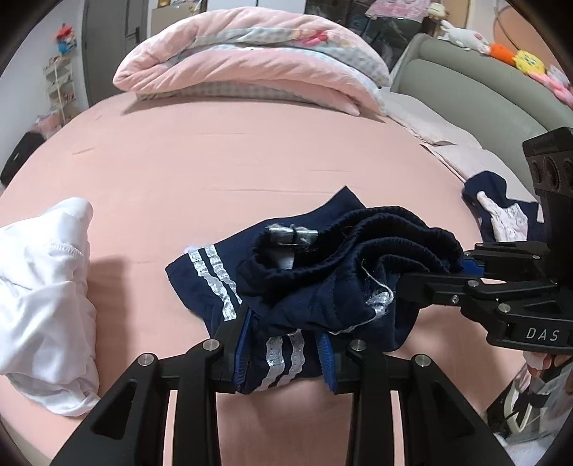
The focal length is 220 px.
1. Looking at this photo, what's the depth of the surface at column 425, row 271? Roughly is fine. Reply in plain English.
Roughly 11 centimeters from the viewpoint.
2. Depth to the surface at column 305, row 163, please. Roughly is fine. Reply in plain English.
The surface at column 305, row 163 sits about 33 centimeters away.
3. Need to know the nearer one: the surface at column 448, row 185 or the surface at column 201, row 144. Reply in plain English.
The nearer one is the surface at column 201, row 144.
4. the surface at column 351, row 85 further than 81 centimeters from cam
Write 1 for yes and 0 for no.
0
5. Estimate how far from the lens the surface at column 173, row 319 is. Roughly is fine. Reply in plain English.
Somewhere near 16 centimeters.
